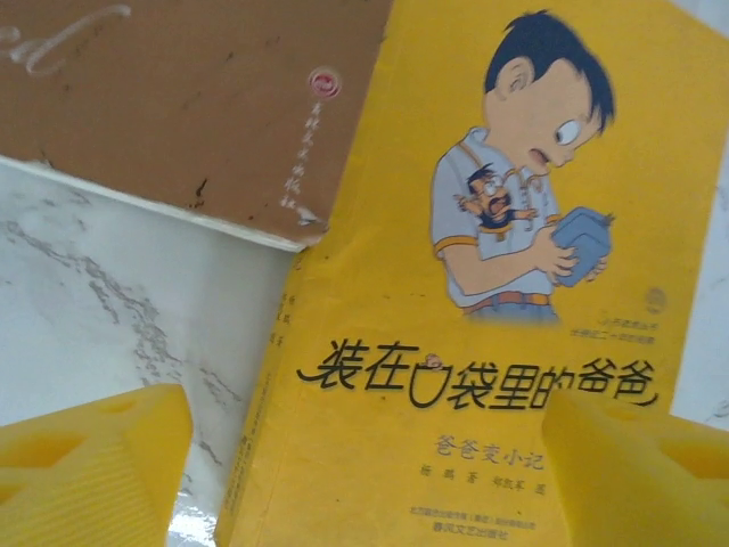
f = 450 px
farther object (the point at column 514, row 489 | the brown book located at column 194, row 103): the point at column 514, row 489
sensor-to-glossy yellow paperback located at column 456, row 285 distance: 13.8 cm
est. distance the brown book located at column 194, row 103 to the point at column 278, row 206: 3.0 cm
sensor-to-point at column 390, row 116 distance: 12.9 cm
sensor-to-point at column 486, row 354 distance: 14.1 cm
